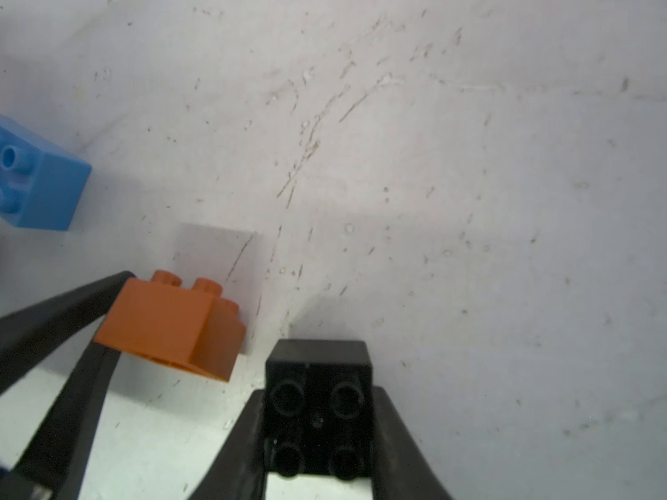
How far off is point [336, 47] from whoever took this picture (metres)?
approx. 0.106 m
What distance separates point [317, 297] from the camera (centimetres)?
approx. 10.5 cm
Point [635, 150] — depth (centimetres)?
approx. 9.2 cm
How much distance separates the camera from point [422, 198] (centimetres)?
approx. 10.1 cm
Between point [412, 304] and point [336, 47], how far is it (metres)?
approx. 0.094 m
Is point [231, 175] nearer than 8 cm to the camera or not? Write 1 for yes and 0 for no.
0
